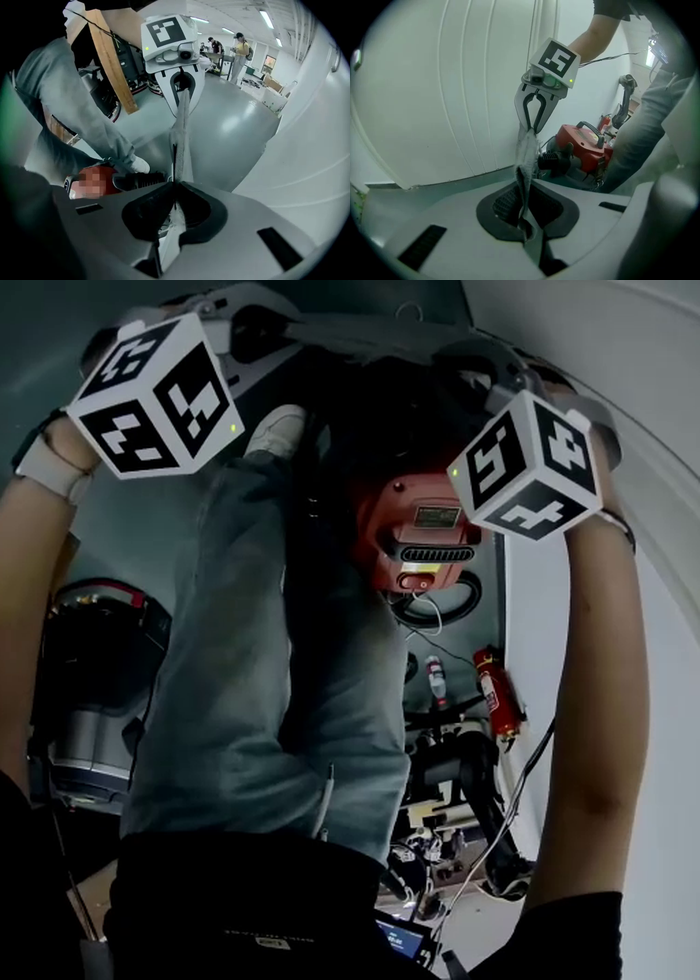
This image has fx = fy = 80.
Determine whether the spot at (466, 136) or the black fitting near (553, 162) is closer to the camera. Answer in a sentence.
In the comparison between the spot at (466, 136) and the black fitting near (553, 162), the closer to the camera is the black fitting near (553, 162).
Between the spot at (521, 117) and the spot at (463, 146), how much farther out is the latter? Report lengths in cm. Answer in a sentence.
Behind the spot at (521, 117), at a greater camera distance, sits the spot at (463, 146), by 16.9 centimetres.
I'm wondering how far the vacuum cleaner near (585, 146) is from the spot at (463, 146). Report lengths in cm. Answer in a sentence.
The 3D distance between the spot at (463, 146) and the vacuum cleaner near (585, 146) comes to 52.1 centimetres.
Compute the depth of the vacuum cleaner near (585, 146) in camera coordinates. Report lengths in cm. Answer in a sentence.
From the lens, the vacuum cleaner near (585, 146) is about 23.2 centimetres away.
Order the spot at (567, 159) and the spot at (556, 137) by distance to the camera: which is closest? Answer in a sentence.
Measured from the camera, the closer of the spot at (567, 159) and the spot at (556, 137) is the spot at (567, 159).
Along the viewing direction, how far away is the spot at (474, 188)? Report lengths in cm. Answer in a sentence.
The camera's distance to the spot at (474, 188) comes out to 45.5 centimetres.
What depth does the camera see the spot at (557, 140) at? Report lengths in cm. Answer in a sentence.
From where the picture was taken, the spot at (557, 140) is about 33.4 centimetres away.
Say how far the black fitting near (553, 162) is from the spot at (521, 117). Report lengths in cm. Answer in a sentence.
The Euclidean distance from the black fitting near (553, 162) to the spot at (521, 117) measures 16.0 centimetres.
